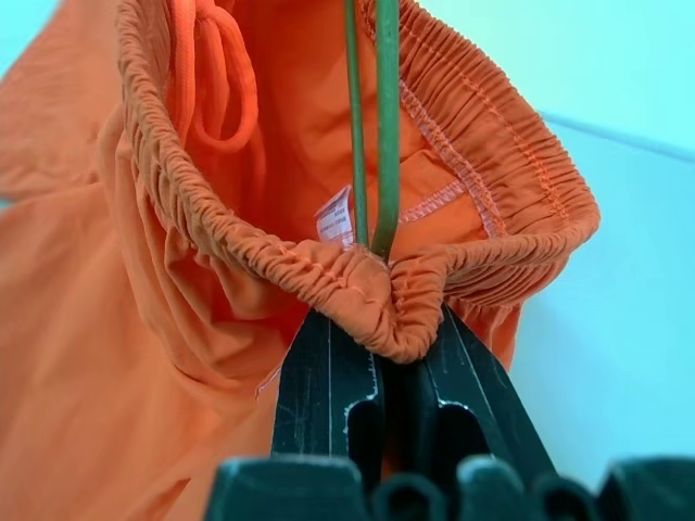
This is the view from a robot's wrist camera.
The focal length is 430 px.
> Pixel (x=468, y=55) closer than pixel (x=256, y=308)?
no
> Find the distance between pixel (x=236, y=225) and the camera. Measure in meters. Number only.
0.070
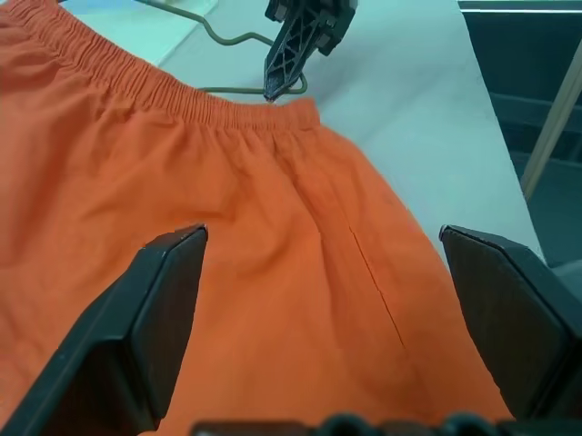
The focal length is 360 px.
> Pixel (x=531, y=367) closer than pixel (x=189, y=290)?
yes
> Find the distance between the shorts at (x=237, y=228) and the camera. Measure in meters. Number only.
0.201
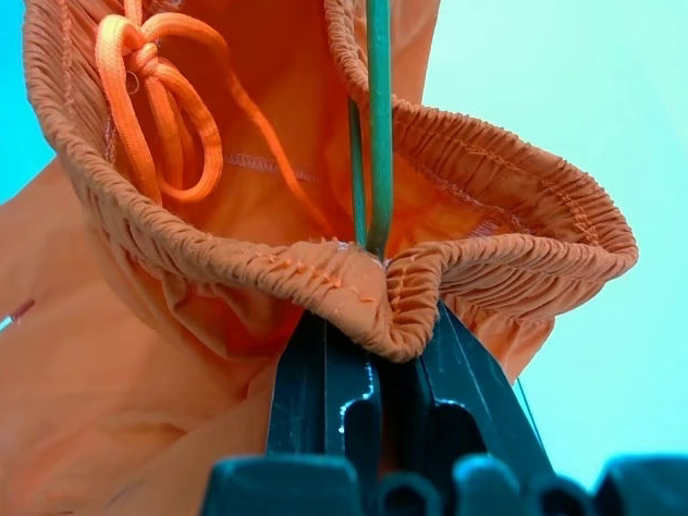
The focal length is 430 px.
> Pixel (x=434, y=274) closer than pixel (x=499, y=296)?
yes
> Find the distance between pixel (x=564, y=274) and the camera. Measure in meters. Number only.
0.090
